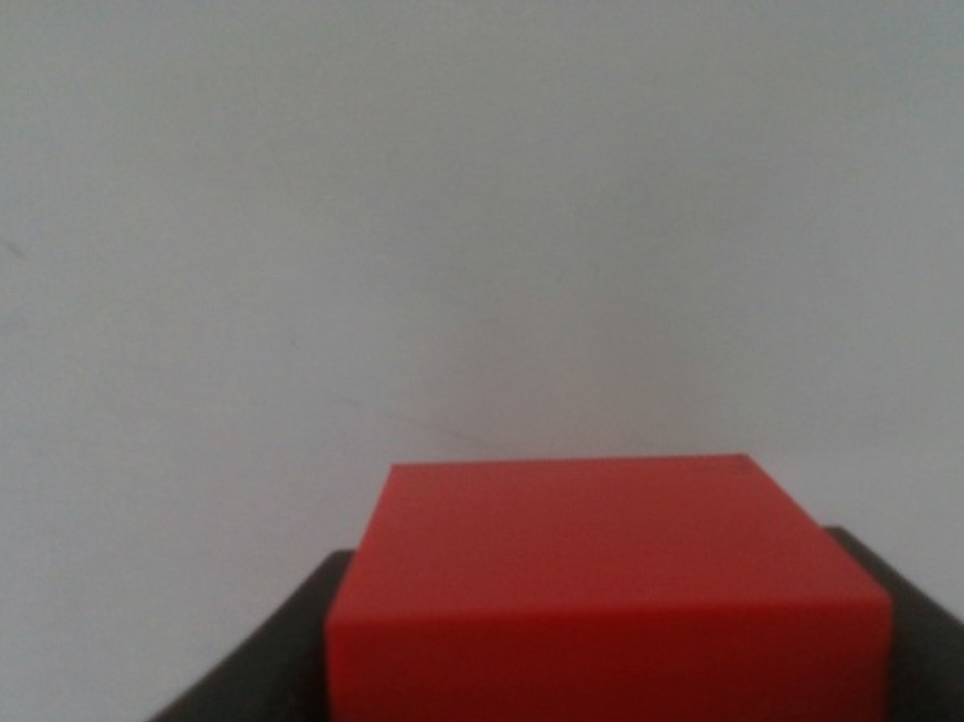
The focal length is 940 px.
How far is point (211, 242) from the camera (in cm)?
16.4
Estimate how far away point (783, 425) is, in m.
0.18
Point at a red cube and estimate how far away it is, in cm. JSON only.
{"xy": [613, 602], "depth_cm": 9.2}
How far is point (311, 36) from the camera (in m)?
0.17
